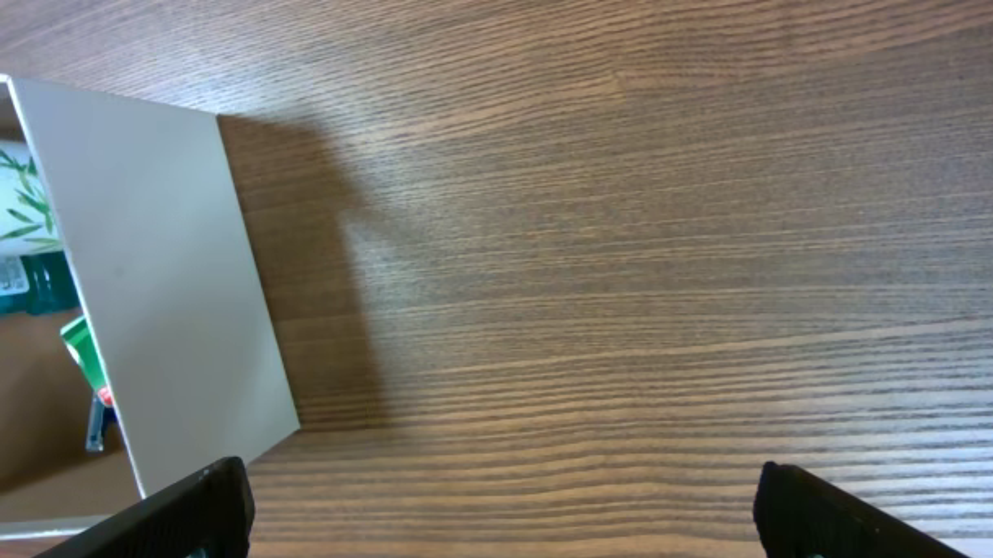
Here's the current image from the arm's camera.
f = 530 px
<question>Give the lateral move that would center the gripper on the bottle seen at (38, 287). I need it in centimeters.</question>
<answer>Left by 26.5 cm</answer>
<question>I need the distance from the fingertips to the box seen at (127, 154). I need it in centimeters.</question>
<answer>24.0 cm</answer>
<question>Forward distance along the gripper's pointing direction, fingertips to the bottle seen at (38, 287)? I need it in centimeters.</question>
<answer>19.0 cm</answer>
